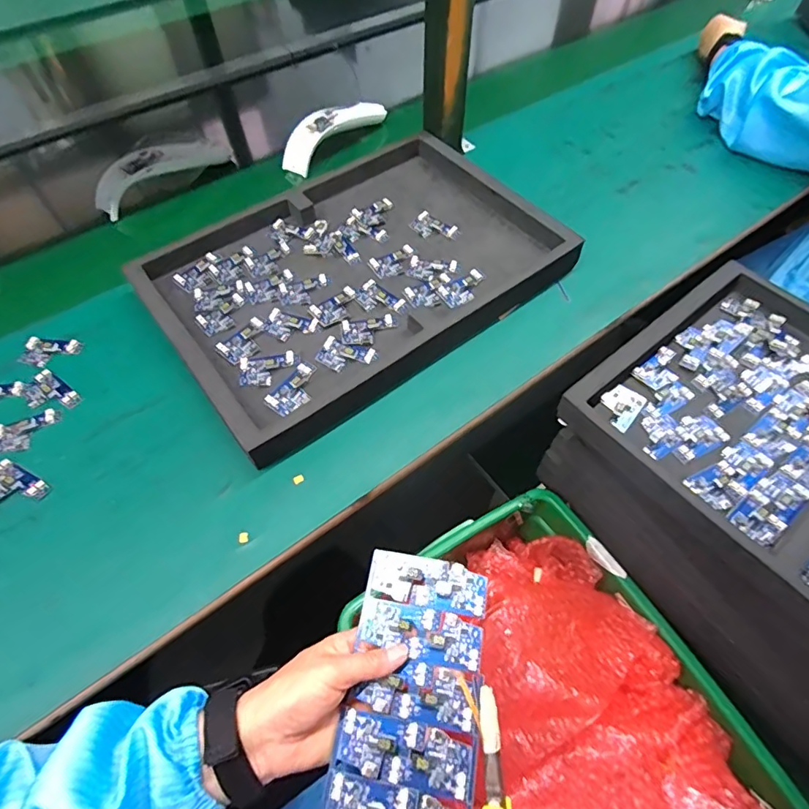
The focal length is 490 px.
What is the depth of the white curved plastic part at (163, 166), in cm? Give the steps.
Edges: (96, 209), (224, 145)
True span ~ 19.5 cm
Span in the image = sqrt((224 - 96)**2 + (209 - 145)**2) = 143 px
Depth = focal length * true span / span in the image = 490 * 19.5 / 143 = 66.8 cm
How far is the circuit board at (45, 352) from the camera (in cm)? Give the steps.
Edges: (24, 345), (82, 349)
True span ~ 6.1 cm
Span in the image = sqrt((82 - 24)**2 + (349 - 345)**2) = 58 px
Depth = focal length * true span / span in the image = 490 * 6.1 / 58 = 51.5 cm
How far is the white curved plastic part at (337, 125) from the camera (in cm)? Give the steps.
Edges: (284, 171), (377, 103)
True span ~ 16.9 cm
Span in the image = sqrt((377 - 284)**2 + (171 - 103)**2) = 115 px
Depth = focal length * true span / span in the image = 490 * 16.9 / 115 = 72.0 cm
